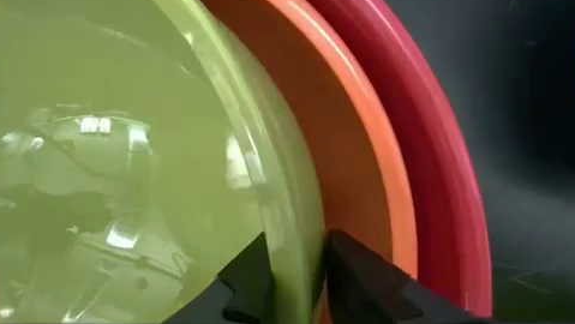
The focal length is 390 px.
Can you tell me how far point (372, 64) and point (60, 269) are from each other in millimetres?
141

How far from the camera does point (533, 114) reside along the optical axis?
0.198 m

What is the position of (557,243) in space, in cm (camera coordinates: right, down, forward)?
(13.2, 4.0, 19.7)

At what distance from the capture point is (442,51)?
0.666ft

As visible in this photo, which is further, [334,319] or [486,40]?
[486,40]

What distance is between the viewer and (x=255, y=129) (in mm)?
80

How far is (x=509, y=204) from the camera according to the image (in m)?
0.200

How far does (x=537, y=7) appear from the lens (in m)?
0.195

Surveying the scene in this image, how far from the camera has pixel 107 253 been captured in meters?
0.145

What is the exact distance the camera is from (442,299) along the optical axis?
66 millimetres

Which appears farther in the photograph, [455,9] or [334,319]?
[455,9]

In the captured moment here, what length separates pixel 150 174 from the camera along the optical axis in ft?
0.458

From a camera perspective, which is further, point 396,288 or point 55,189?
point 55,189

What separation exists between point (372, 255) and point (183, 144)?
0.253 ft

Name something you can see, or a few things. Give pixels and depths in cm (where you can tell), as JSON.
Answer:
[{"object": "dark counter", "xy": [522, 35], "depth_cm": 19.7}, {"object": "red bowl", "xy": [438, 191]}, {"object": "orange bowl", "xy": [354, 167]}]

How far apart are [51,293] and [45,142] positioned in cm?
6.2

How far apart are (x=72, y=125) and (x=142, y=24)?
2.05 inches

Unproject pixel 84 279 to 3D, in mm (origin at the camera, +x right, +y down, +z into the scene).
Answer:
(-81, 46, 147)
